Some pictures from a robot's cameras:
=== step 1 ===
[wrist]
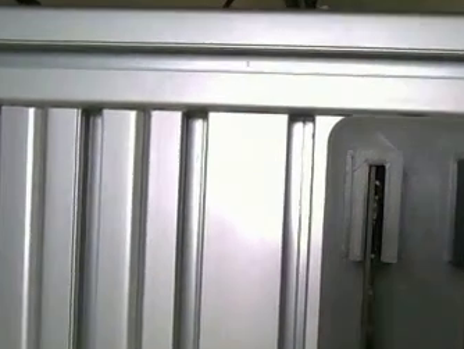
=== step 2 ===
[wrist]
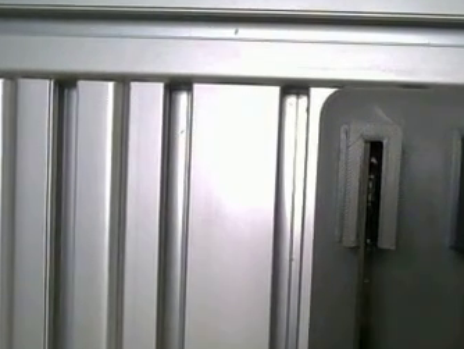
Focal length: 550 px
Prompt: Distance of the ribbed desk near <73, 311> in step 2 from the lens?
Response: Approximately 193 millimetres.

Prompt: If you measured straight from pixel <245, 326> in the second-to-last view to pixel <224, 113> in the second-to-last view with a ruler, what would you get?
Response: Roughly 78 millimetres.

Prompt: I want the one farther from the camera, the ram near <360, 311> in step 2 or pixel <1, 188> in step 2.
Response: Pixel <1, 188> in step 2, by depth.

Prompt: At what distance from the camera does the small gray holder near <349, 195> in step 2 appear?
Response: Its depth is about 153 millimetres.

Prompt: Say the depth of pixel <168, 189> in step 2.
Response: Around 191 millimetres.

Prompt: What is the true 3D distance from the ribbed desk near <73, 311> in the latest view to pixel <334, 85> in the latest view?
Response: 118 millimetres

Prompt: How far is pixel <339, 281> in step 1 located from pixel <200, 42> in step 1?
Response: roughly 101 millimetres

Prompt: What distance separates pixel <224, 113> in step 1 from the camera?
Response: About 206 millimetres from the camera.

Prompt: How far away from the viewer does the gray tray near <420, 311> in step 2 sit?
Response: 166 millimetres or so.

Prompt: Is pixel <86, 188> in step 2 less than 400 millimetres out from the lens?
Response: Yes.

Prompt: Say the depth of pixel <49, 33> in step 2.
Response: Depth: 204 millimetres.

